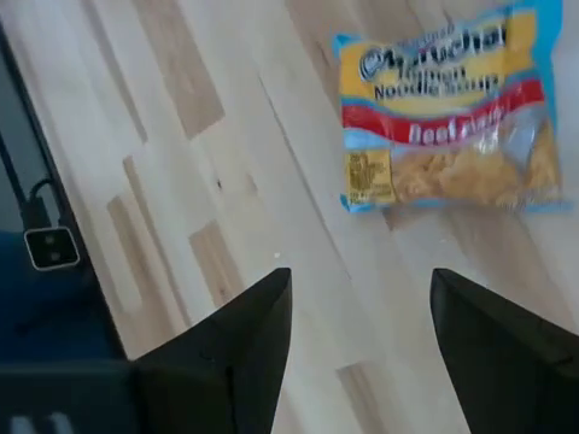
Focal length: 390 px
Give the depth of the spot at column 272, row 344 relative to the camera. Round it.
8 cm
The spot at column 423, row 41 and the spot at column 220, row 174: which is further from the camera?
the spot at column 220, row 174
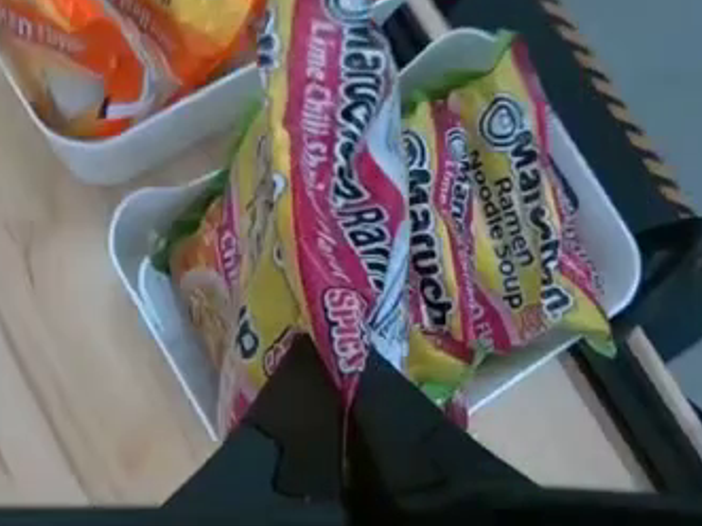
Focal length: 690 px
Give the depth of the spot at column 314, row 293 relative to the camera. Round it.
10 cm
The spot at column 283, row 194 and the spot at column 132, row 155: which is further from the camera?
the spot at column 132, row 155
